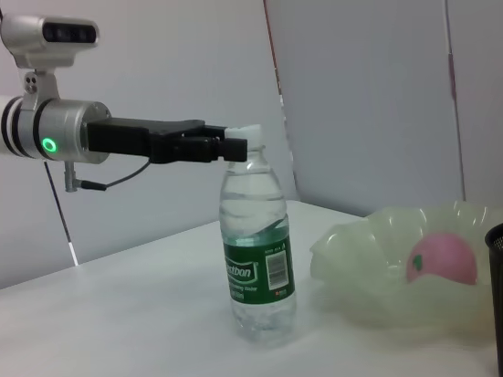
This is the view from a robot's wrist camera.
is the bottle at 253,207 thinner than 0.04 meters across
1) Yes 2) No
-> 2
